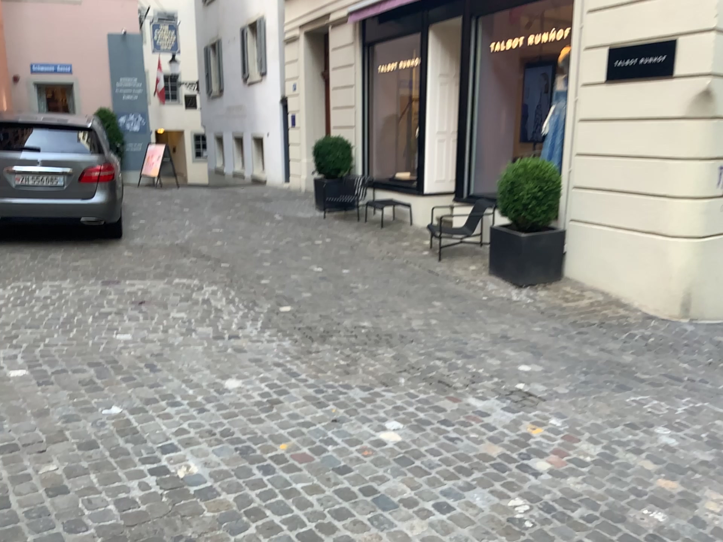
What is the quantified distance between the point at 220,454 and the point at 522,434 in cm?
163

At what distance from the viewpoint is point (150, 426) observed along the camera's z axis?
118 inches

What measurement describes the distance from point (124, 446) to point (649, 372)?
3870mm

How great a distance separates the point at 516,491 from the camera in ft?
8.90

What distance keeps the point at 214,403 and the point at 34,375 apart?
110 centimetres

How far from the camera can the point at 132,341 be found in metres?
4.22

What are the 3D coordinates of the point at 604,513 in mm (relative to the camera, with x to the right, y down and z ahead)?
(1070, 1043, 2592)

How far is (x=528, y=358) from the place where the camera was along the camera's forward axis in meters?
4.73

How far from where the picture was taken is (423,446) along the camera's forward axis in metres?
3.06

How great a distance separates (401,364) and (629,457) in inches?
63.6

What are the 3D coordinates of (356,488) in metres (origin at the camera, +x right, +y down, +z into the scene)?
(0.00, 0.93, 2.60)

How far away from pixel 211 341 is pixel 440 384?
1675mm

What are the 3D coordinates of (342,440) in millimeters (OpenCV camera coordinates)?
(-69, 850, 3029)

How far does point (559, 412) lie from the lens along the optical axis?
144 inches

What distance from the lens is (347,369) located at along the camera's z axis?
4055mm

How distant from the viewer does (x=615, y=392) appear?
13.5 ft

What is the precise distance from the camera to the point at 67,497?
235 centimetres

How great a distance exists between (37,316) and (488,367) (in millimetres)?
3457
